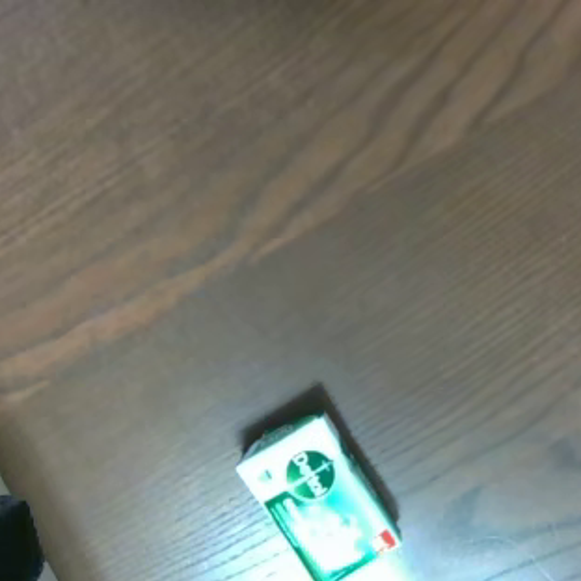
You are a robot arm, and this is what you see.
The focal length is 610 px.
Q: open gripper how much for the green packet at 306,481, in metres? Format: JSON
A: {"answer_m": 0.053}
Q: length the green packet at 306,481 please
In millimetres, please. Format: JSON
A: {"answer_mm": 88}
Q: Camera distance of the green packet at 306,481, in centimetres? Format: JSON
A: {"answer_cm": 32.7}
